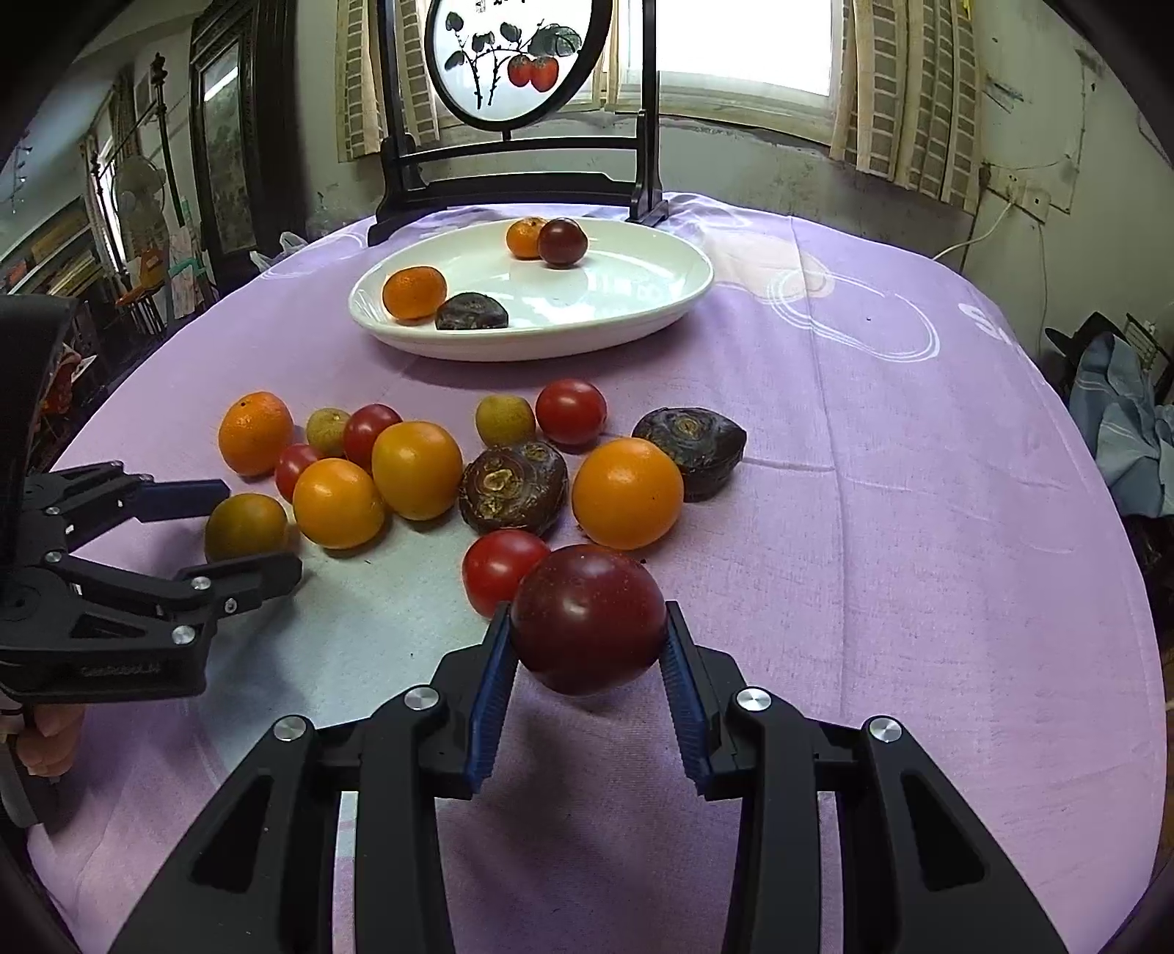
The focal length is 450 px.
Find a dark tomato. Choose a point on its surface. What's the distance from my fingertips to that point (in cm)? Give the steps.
Where the fingertips would meet: pixel (593, 624), depth ~ 12.9 cm
Dark tomato: pixel (588, 618), depth ~ 9.4 cm
Forward = object depth - fingertip depth = 9.4 - 12.9 = -3.5 cm
Right of the fingertips ~ -0.1 cm
Down from the fingertips ~ -1.1 cm
Total distance = sqrt(forward**2 + right**2 + down**2) = sqrt((-3.5)**2 + (-0.1)**2 + (-1.1)**2) = 3.7 cm
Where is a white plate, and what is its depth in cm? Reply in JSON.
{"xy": [659, 310], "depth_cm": 21.6}
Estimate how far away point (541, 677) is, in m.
0.100
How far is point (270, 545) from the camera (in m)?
0.143
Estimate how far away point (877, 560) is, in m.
0.153
